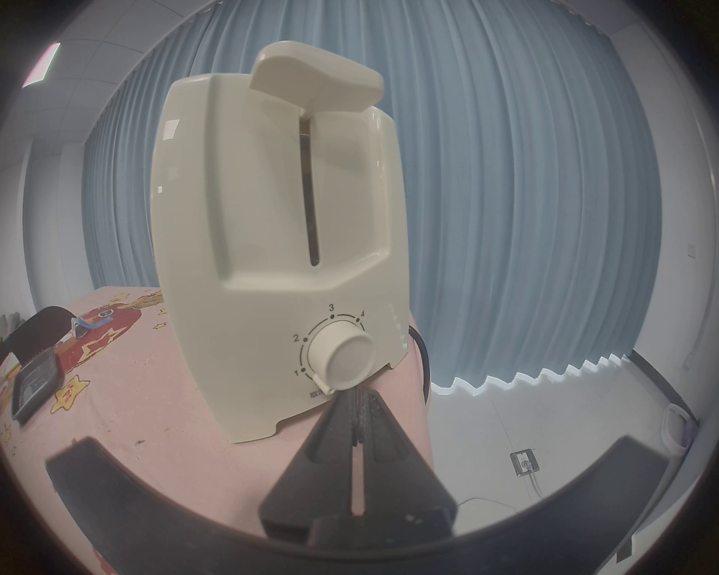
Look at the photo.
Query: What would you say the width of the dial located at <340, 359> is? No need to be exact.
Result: 1 in
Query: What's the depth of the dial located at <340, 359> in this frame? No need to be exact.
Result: 3 in
